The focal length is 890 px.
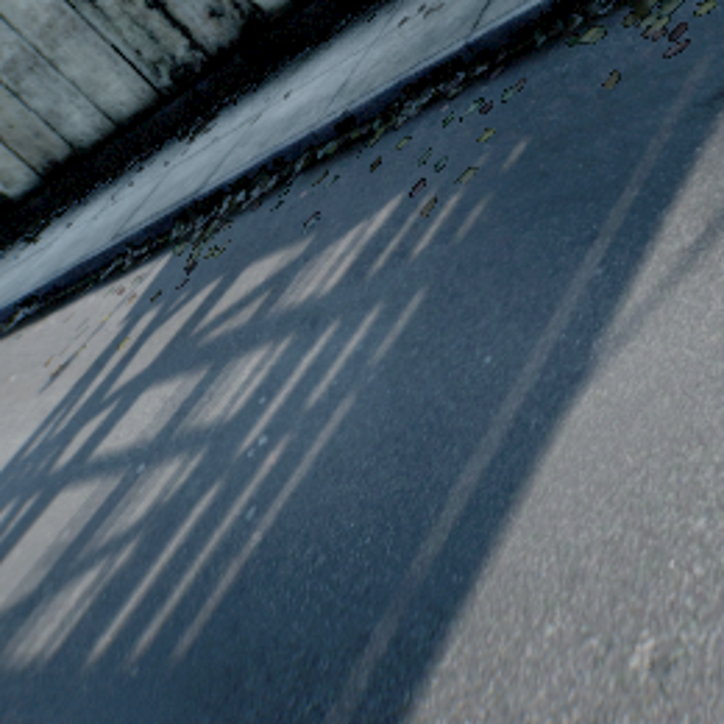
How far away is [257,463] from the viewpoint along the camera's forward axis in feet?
15.0

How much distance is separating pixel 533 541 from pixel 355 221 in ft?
11.2

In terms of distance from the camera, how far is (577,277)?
3.60 metres

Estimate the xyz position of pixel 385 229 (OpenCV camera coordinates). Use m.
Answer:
(0.15, -0.82, 5.43)

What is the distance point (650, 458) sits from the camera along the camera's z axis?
8.94 ft

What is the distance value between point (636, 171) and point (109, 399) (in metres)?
4.49

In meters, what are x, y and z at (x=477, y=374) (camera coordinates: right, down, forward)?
(0.48, 0.03, 3.69)

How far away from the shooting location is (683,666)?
2.26 metres

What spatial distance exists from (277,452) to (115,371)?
3.23 metres

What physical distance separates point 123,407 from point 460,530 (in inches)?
155

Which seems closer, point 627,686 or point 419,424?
point 627,686

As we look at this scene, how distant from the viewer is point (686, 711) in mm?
2191

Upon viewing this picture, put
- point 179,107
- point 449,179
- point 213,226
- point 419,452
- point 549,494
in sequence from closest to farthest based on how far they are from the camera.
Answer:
point 549,494 < point 419,452 < point 449,179 < point 213,226 < point 179,107

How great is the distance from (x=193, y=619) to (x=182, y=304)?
12.1 ft

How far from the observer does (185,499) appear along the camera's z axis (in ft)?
16.1

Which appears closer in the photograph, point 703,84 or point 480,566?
point 480,566

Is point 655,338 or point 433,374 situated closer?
point 655,338

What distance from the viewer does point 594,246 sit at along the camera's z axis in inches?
144

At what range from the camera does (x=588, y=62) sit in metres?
4.93

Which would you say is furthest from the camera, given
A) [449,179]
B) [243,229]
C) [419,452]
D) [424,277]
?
[243,229]

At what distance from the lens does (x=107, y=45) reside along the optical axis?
1203 cm

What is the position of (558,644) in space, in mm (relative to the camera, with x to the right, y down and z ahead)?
(544, 733, 2581)

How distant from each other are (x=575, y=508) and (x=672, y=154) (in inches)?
67.2
